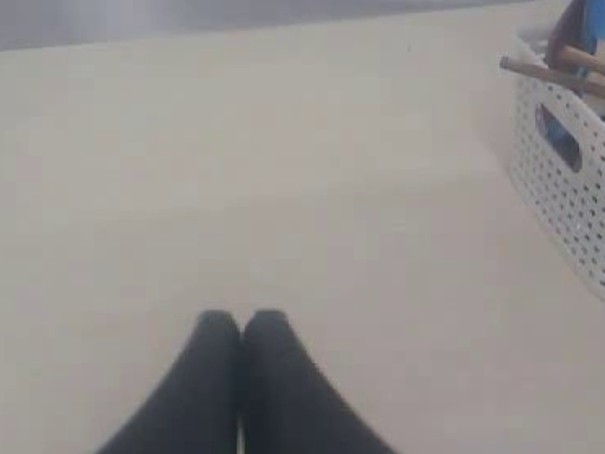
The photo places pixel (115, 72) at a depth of 60.9 centimeters.
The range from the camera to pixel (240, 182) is 48.6 centimeters.
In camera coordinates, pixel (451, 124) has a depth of 54.0 centimeters.
